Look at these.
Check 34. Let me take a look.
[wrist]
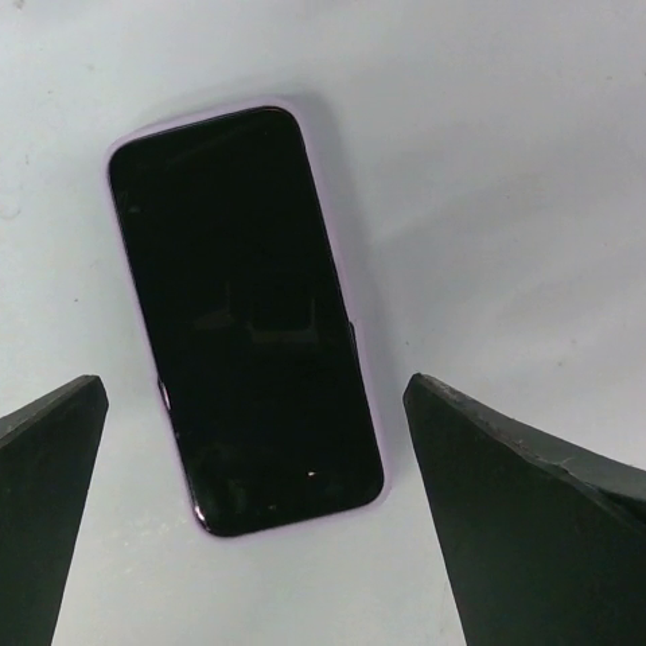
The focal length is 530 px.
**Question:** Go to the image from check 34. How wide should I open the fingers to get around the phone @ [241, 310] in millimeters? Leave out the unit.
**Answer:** 73

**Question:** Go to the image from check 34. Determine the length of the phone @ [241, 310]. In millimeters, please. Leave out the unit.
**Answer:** 151

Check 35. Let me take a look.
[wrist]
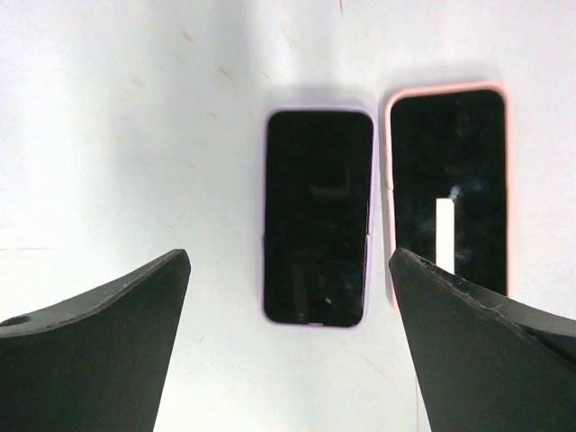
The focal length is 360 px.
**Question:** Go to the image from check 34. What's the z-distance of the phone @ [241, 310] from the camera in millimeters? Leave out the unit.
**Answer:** 194

